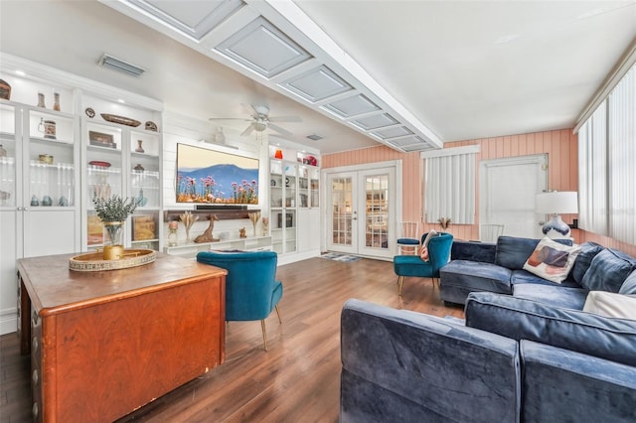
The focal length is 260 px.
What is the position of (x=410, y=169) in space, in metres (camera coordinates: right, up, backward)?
(1.98, 0.90, -5.57)

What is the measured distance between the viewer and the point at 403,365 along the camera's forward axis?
105 centimetres

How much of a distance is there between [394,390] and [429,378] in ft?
0.60

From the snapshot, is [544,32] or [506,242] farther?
[506,242]

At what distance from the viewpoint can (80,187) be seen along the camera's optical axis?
2.83m

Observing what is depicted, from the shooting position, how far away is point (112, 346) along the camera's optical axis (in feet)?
4.19

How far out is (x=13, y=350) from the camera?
2.12 metres

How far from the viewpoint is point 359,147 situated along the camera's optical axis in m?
6.05

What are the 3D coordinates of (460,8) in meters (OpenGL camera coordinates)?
(0.97, 1.38, -1.77)

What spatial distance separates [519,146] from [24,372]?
6.62 meters

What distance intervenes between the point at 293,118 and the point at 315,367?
8.96 feet

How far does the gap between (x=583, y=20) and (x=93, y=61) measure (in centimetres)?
412

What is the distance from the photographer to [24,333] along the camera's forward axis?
6.57 feet

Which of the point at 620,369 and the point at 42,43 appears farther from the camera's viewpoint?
the point at 42,43

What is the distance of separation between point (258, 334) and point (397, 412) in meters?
1.62

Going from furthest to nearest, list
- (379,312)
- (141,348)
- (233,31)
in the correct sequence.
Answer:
(233,31), (141,348), (379,312)

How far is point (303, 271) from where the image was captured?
4.70m

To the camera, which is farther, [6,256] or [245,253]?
[6,256]

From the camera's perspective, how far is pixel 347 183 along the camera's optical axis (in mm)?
6480

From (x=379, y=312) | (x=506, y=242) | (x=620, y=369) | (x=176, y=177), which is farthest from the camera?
(x=176, y=177)

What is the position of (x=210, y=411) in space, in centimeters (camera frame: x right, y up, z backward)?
(-62, -114, -149)

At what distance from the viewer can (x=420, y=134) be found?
4184 millimetres

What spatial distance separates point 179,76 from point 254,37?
1.41 m
